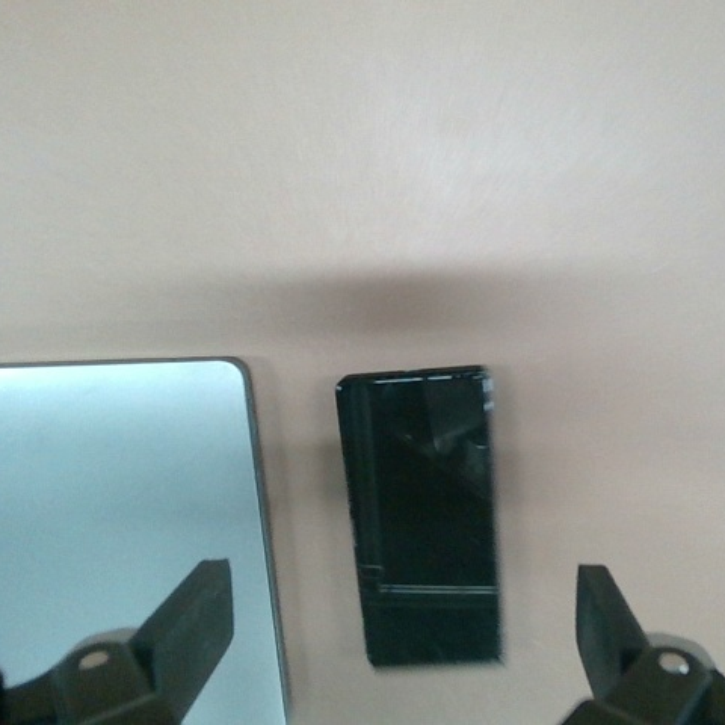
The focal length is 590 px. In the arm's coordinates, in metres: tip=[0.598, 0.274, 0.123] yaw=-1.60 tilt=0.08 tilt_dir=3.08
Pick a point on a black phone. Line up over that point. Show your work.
Black phone: at (417, 446)
Spot straight below the gripper: (424, 442)
Error right in the picture: about -0.004 m
Error up in the picture: about -0.002 m
Picture right, in the arm's axes = (cos(yaw), sin(yaw)) = (cos(-1.60), sin(-1.60)) = (-0.029, -1.000)
Picture up, in the arm's axes = (-sin(yaw), cos(yaw)) = (1.000, -0.029)
Move = error right * picture right + error up * picture up = -0.004 * (-0.029, -1.000) + (-0.002) * (1.000, -0.029) = (-0.002, 0.004) m
New position = tip + move = (0.598, 0.274) + (-0.002, 0.004) = (0.596, 0.278) m
Distance to move = sqrt((-0.002)^2 + 0.004^2) = 0.004 m
Lined up already (within 0.02 m)? 0.004 < 0.02, so yes
